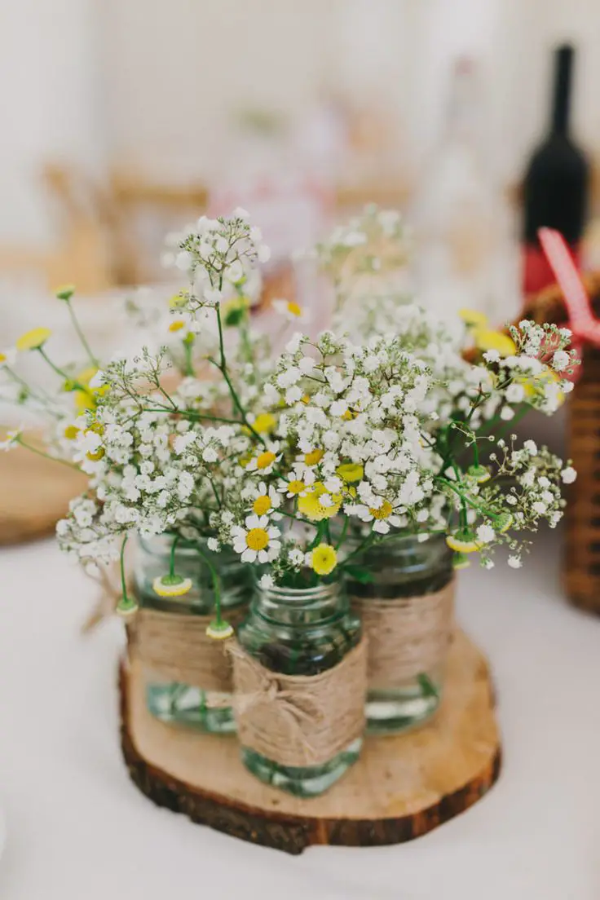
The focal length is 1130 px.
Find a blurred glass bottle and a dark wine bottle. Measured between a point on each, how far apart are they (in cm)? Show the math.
Blurred glass bottle: at (461, 208), depth ≈ 135.9 cm
Dark wine bottle: at (555, 183), depth ≈ 109.9 cm
Offset in the image plane ≈ 6.3 cm
Depth offset = 135.9 − 109.9 = 26.0 cm
Total distance = √(offset in the image plane² + depth offset²) = √(6.3² + 26.0²) = 26.8 cm
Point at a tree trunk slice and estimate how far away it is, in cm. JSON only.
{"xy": [355, 801], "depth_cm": 64.0}
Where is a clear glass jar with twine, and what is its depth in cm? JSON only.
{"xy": [301, 688], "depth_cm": 61.1}
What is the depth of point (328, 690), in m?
0.615
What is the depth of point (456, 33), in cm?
183.9
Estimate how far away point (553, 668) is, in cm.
78.2
